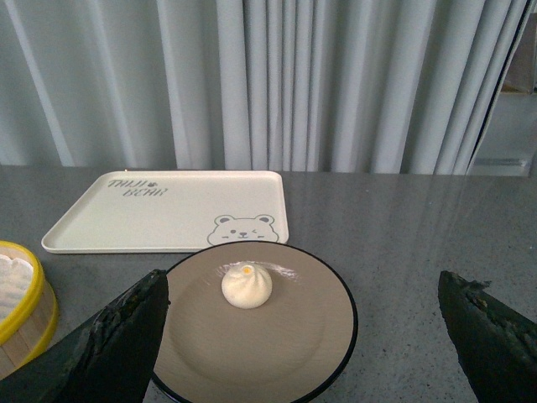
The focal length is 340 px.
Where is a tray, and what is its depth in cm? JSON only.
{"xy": [153, 211], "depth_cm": 59.9}
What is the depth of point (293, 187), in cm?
69.7
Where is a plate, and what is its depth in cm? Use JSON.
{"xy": [278, 352], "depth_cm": 33.7}
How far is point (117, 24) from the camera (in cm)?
60.3
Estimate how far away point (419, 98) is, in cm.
69.1
